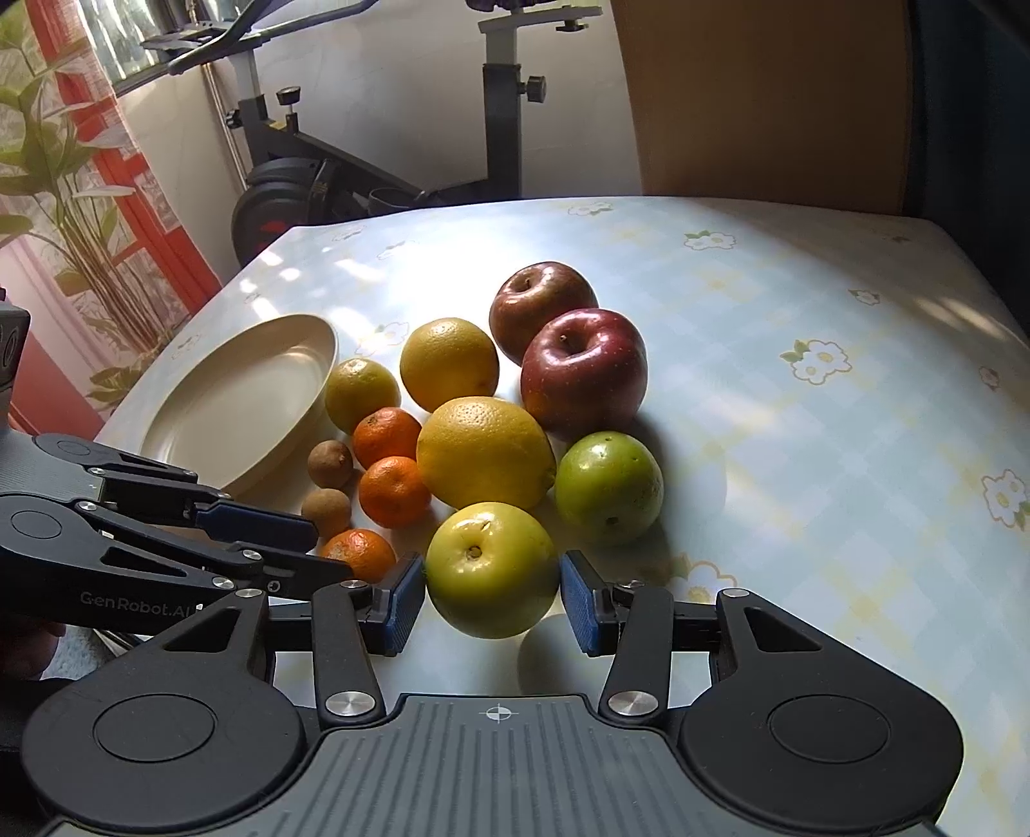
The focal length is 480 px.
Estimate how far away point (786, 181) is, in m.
0.38
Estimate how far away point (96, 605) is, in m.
0.09
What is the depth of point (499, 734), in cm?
5.3
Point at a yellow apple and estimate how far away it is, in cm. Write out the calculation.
Location: (492, 567)
Edges: (492, 502), (492, 639)
Size in pixels = 639 - 502 = 137 px
Real size: about 4.1 cm
Distance from the camera = focal length * real size / size in pixels = 480 * 4.1 / 137 = 14.4 cm
